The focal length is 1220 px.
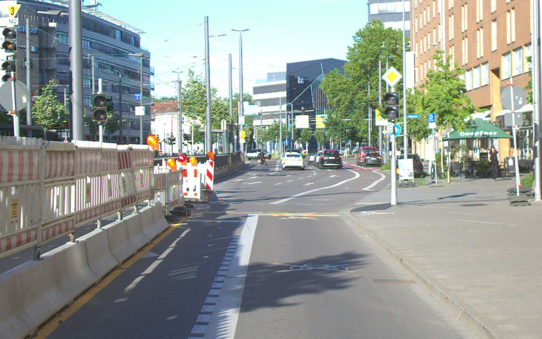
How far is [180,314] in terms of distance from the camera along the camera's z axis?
37.6 ft

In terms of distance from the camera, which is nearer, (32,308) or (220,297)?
(32,308)

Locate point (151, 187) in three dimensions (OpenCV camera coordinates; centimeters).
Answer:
(-204, 31, 2077)

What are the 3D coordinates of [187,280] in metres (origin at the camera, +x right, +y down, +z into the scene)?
(-0.99, 1.29, 14.35)

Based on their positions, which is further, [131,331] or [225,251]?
[225,251]

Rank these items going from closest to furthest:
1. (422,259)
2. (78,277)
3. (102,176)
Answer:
(78,277) < (102,176) < (422,259)

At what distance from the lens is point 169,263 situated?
53.4 feet

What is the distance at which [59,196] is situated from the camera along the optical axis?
11846 millimetres

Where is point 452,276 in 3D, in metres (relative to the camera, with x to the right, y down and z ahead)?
(2.12, 1.24, 14.24)

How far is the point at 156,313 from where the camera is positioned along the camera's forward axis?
11376mm

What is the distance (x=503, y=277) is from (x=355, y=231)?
9.40m

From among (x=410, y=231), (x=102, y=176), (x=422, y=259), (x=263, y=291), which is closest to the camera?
(x=263, y=291)

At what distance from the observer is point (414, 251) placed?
17.6m

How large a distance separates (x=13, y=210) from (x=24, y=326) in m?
0.94

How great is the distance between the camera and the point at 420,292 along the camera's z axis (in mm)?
13549

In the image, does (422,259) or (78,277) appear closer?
(78,277)

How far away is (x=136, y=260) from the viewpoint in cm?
1666

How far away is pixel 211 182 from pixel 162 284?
72.7 ft

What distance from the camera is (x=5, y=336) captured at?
8922 mm

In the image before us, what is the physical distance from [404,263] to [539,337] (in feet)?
24.2

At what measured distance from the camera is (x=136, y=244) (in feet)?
56.8

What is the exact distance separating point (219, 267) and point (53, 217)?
4705mm

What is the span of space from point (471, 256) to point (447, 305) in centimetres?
436
